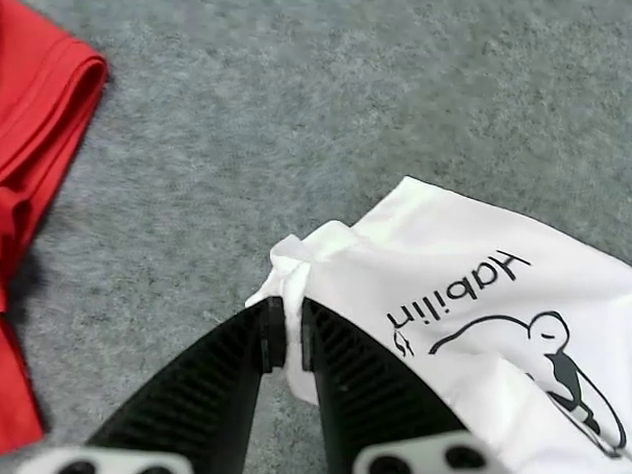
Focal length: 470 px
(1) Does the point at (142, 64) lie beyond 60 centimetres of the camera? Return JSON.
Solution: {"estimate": false}
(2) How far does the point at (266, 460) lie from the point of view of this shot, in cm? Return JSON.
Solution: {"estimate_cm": 24.1}
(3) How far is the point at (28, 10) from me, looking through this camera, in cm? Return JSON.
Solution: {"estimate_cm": 21.7}
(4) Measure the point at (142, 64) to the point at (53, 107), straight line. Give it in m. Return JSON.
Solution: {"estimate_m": 0.048}
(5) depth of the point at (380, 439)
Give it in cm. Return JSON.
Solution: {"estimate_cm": 8.2}
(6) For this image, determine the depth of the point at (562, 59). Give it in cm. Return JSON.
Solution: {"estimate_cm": 27.6}
